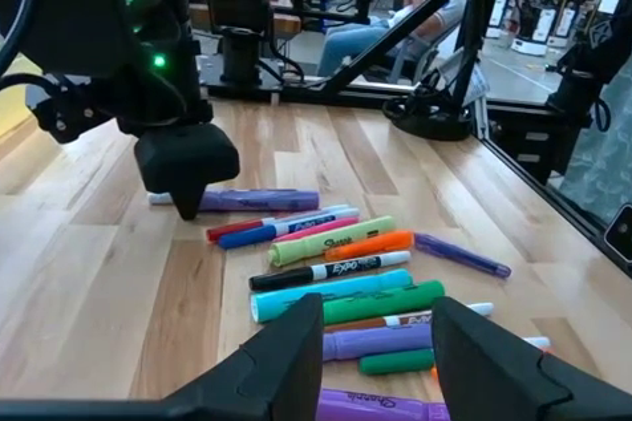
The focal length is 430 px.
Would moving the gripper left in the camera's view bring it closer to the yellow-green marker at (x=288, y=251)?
yes
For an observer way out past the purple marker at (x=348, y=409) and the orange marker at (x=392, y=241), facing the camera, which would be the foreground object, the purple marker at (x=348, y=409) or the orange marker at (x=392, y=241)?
the orange marker
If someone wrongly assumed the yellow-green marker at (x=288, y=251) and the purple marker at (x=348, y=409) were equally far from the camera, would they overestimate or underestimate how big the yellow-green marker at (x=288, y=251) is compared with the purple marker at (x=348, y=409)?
underestimate
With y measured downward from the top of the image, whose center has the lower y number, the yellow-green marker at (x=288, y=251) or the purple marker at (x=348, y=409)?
the yellow-green marker
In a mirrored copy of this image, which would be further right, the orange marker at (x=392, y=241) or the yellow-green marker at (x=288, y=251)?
the yellow-green marker
